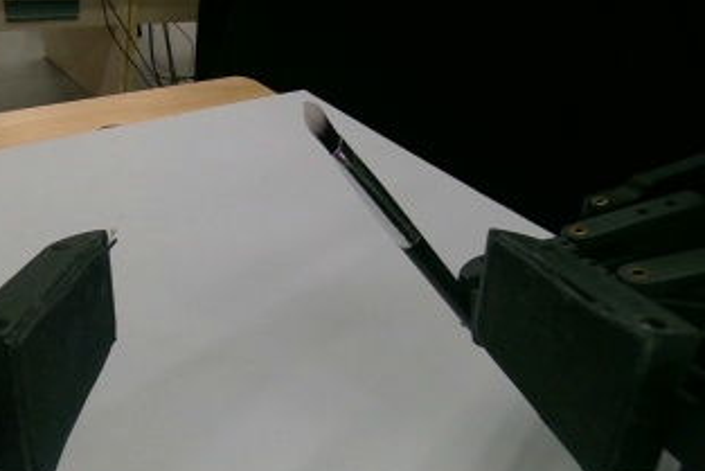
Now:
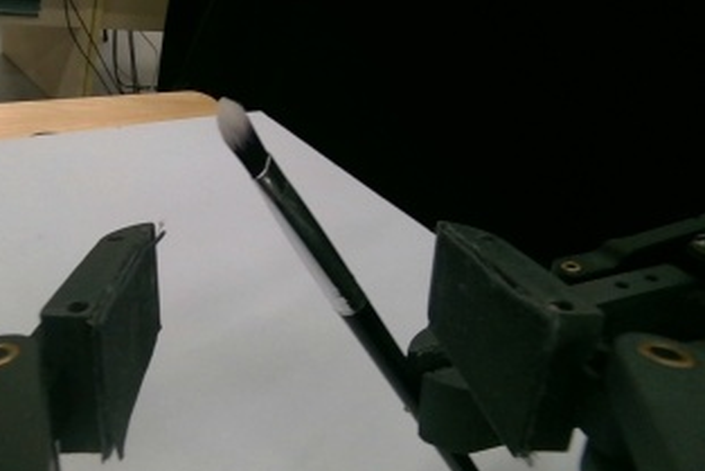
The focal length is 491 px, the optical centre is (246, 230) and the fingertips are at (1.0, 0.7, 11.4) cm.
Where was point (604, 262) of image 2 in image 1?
[628, 194]
